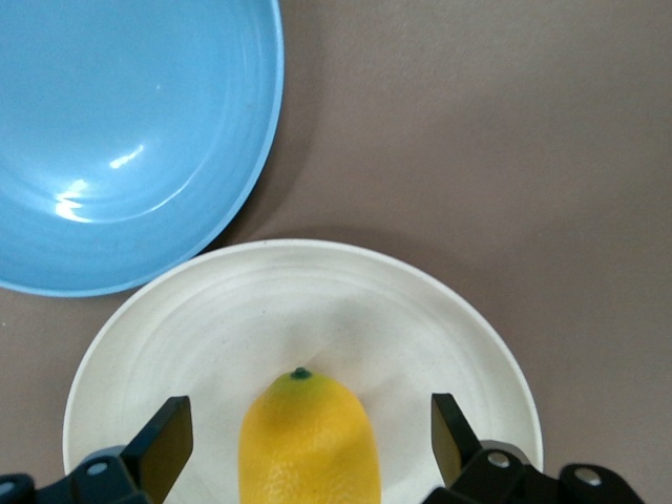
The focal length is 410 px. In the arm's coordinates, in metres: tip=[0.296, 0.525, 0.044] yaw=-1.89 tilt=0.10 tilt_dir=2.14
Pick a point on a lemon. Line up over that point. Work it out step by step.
Lemon: at (307, 448)
Spot straight below the gripper: (313, 394)
Offset right in the image ~ -0.001 m
Offset up in the image ~ -0.013 m
Image right, in the arm's axes = (cos(yaw), sin(yaw)) = (cos(-1.89), sin(-1.89)) = (-0.314, -0.949)
Image up, in the arm's axes = (-sin(yaw), cos(yaw)) = (0.949, -0.314)
Move = offset right * image right + offset up * image up = -0.001 * (-0.314, -0.949) + (-0.013) * (0.949, -0.314) = (-0.012, 0.005) m
Target = tip + move = (0.296, 0.525) + (-0.012, 0.005) = (0.284, 0.530) m
Distance to move = sqrt((-0.012)**2 + 0.005**2) = 0.013 m
Already lined up (within 0.02 m)? 0.013 < 0.02, so yes
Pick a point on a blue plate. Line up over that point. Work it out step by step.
Blue plate: at (141, 104)
Spot straight below the gripper: (313, 394)
Offset right in the image ~ -0.078 m
Offset up in the image ~ 0.122 m
Image right, in the arm's axes = (cos(yaw), sin(yaw)) = (cos(-1.89), sin(-1.89)) = (-0.314, -0.949)
Image up, in the arm's axes = (-sin(yaw), cos(yaw)) = (0.949, -0.314)
Move = offset right * image right + offset up * image up = -0.078 * (-0.314, -0.949) + 0.122 * (0.949, -0.314) = (0.140, 0.036) m
Target = tip + move = (0.296, 0.525) + (0.140, 0.036) = (0.436, 0.561) m
Distance to move = sqrt(0.140**2 + 0.036**2) = 0.145 m
Already lined up (within 0.02 m)? 0.145 >= 0.02, so no
